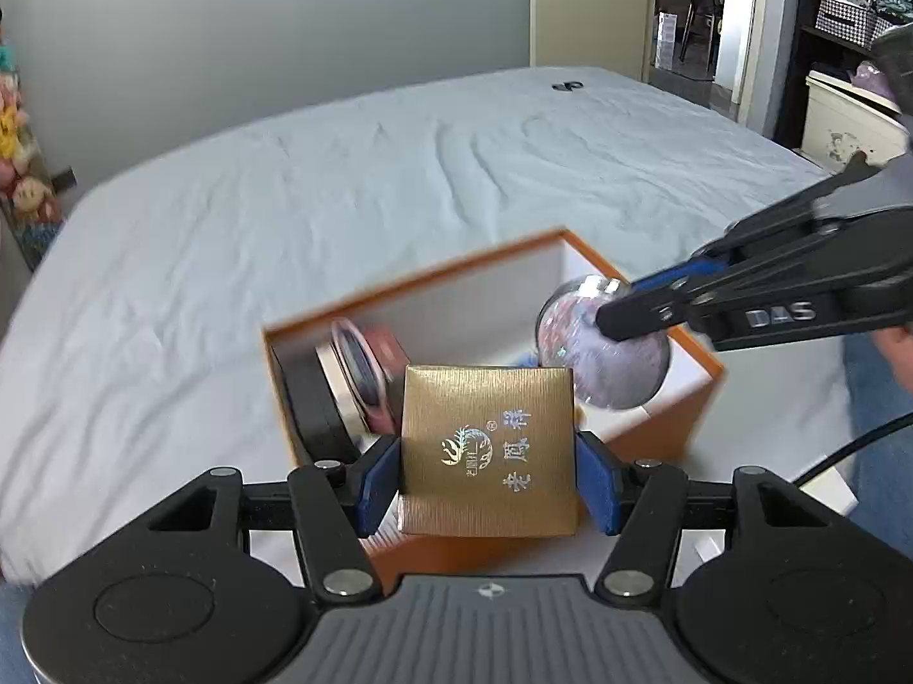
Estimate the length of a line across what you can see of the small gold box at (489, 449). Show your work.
Physical size ~ 5.3 cm
Edge pixels: (487, 536), (491, 366)
Apparent size = sqrt((491 - 487)**2 + (536 - 366)**2) = 170 px
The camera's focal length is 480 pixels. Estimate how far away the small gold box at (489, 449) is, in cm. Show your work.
Depth = focal length * physical size / apparent size = 480 * 5.3 / 170 = 15.0 cm
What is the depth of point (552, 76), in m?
1.28
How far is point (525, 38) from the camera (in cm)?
191.2
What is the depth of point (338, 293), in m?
0.56
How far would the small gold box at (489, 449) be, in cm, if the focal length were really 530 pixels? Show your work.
Depth = focal length * physical size / apparent size = 530 * 5.3 / 170 = 16.5 cm
